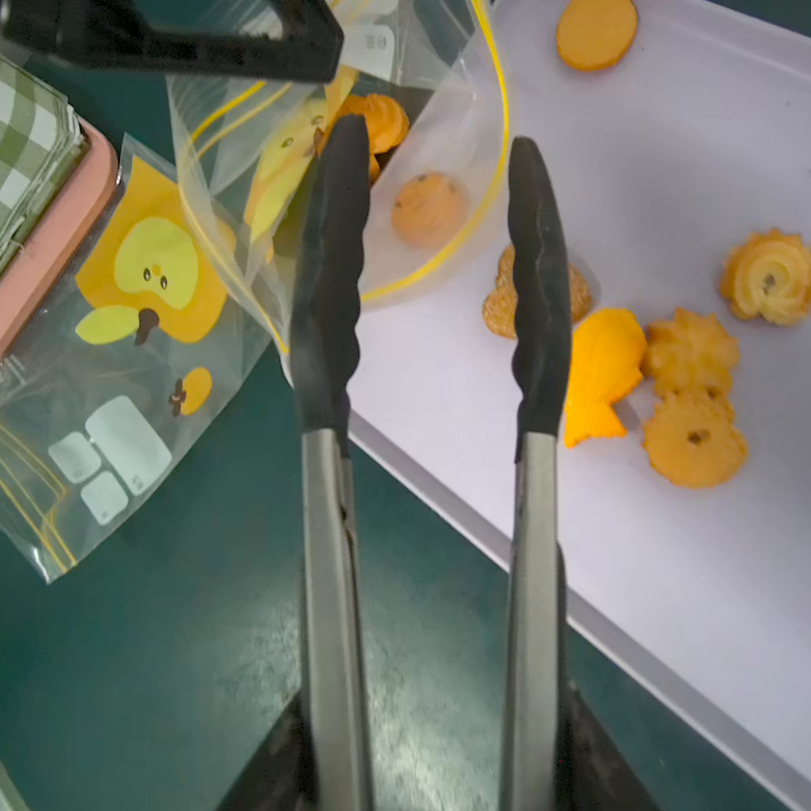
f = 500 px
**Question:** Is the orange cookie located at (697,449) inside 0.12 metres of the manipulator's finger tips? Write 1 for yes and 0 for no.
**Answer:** 0

